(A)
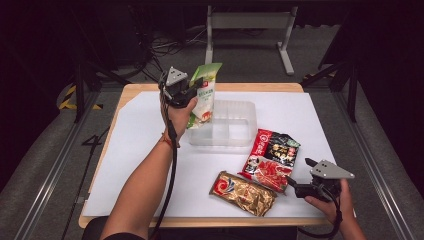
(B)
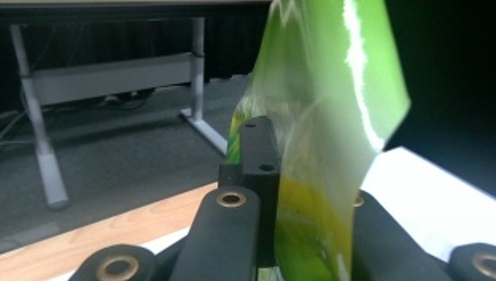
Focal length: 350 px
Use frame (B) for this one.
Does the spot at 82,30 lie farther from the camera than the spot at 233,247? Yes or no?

yes

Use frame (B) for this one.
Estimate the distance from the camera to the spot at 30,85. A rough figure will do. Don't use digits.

one hundred thirty-five centimetres

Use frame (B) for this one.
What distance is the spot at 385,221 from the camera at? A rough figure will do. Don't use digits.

seven centimetres

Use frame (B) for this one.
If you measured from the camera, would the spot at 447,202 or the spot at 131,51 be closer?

the spot at 447,202

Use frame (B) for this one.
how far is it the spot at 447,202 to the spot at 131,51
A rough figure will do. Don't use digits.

one hundred seventy-three centimetres

